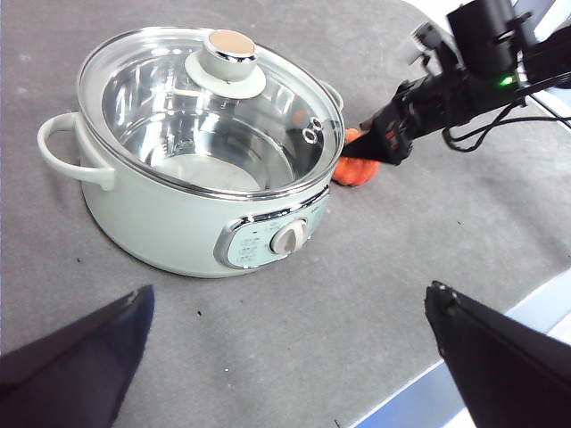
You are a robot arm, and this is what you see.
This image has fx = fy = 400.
1. Suppose you drive the end effector forward by 30in. Would you still come up short of the pot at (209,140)?
(A) Yes
(B) No
(B) No
2. how far is the hand from the lid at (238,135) at the finger tips
(A) 15.2in
(B) 7.3in
(A) 15.2in
3. Would the gripper still be short of the pumpkin after advancing 36in in the direction it points?
(A) Yes
(B) No
(B) No
4. How much do the fingers need to go left or right to get in line with the pot?
(A) 4.0in to the left
(B) 4.0in to the right
(A) 4.0in to the left
5. right shift needed to reach the pumpkin?
(A) Yes
(B) No
(A) Yes
